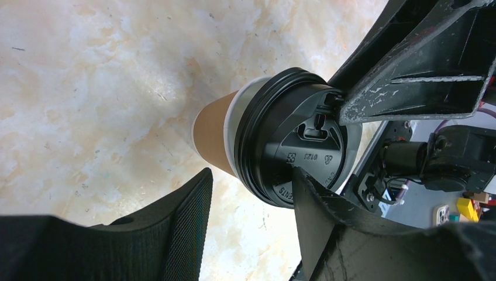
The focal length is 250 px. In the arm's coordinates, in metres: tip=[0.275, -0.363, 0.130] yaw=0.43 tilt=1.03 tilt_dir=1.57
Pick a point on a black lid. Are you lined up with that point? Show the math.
Black lid: pixel (290, 134)
Where the gripper would land if lowered vertically: (252, 173)
Error right in the image ≈ 0.009 m
Error up in the image ≈ 0.022 m
Image right, in the arm's axes = (cos(yaw), sin(yaw)) = (cos(0.43), sin(0.43)) = (0.909, 0.417)
Image up, in the arm's axes = (-sin(yaw), cos(yaw)) = (-0.417, 0.909)
Move = error right · image right + error up · image up = 0.009 · (0.909, 0.417) + 0.022 · (-0.417, 0.909) = (-0.001, 0.024) m
New position = tip + move = (0.275, -0.363) + (-0.001, 0.024) = (0.274, -0.339) m
Distance to move = √((-0.001)² + 0.024²) = 0.024 m
Lined up (within 0.02 m)? 0.024 ≥ 0.02, so no
